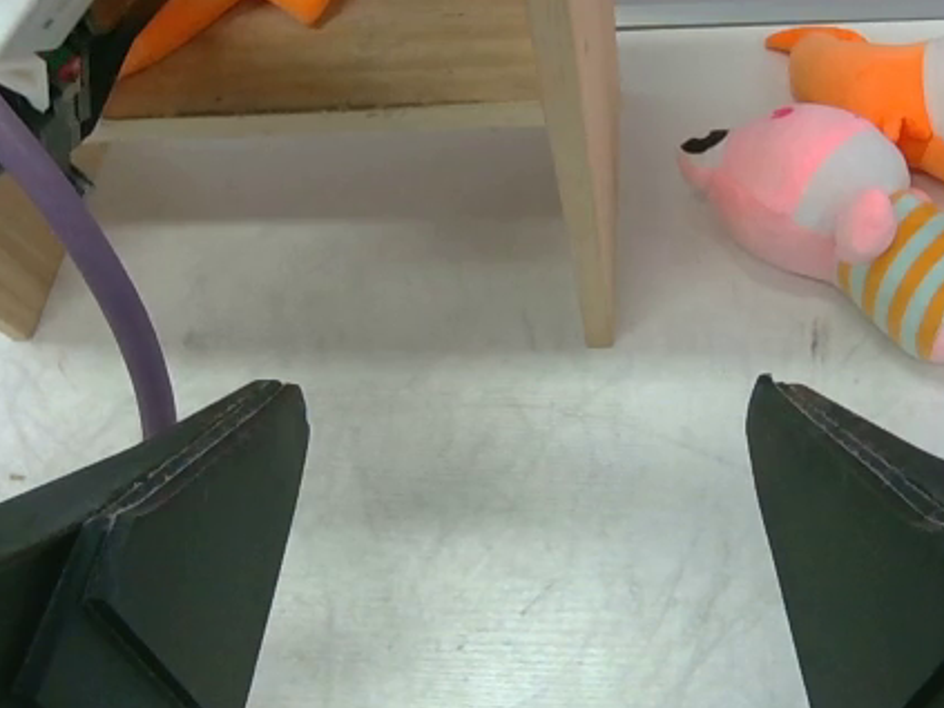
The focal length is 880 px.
If the striped doll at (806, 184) were pushed a little toward the left edge of the frame, would it get farther from the centre?
no
Would the horizontal pixel coordinate of the centre be larger than that of the striped doll?
no
